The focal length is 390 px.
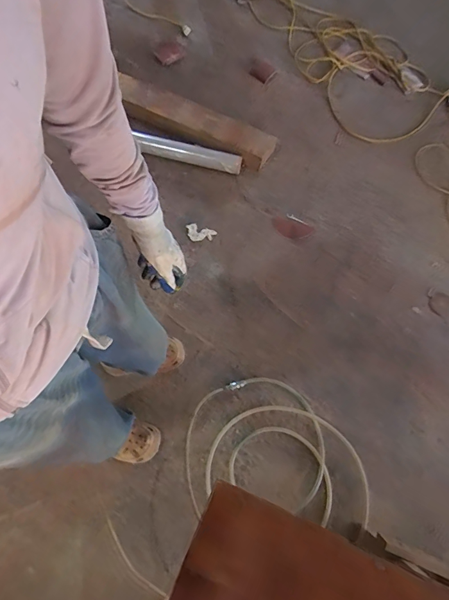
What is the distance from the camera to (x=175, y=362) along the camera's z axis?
4.077ft

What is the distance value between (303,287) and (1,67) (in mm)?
1278

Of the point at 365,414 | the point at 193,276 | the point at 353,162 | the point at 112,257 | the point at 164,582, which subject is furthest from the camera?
the point at 353,162

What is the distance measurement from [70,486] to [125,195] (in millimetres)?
1008

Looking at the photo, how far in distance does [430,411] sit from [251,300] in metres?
0.702

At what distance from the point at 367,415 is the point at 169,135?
4.090 ft

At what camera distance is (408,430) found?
128.7 cm

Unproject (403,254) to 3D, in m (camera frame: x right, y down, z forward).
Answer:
(0.684, -0.173, 1.484)

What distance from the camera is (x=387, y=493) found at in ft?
4.130

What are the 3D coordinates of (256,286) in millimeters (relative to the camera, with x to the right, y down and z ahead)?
(115, -48, 1401)

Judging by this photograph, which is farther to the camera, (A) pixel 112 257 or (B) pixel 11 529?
(B) pixel 11 529

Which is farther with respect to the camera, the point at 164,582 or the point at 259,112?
the point at 259,112

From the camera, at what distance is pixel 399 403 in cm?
128.2

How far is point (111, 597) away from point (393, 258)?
141.6cm

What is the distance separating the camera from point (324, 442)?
122.3cm

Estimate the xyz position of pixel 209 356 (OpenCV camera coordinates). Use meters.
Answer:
(-0.051, 0.191, 1.303)

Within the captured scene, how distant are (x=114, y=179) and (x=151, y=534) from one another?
1.040 m

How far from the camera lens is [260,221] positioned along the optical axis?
148.7 centimetres

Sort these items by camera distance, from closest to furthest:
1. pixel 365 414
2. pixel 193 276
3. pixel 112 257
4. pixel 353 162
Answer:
pixel 112 257
pixel 365 414
pixel 193 276
pixel 353 162

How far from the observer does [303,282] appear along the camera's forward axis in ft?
4.623

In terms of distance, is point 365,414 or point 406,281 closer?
point 365,414

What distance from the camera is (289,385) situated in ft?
4.210

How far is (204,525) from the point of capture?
496 millimetres
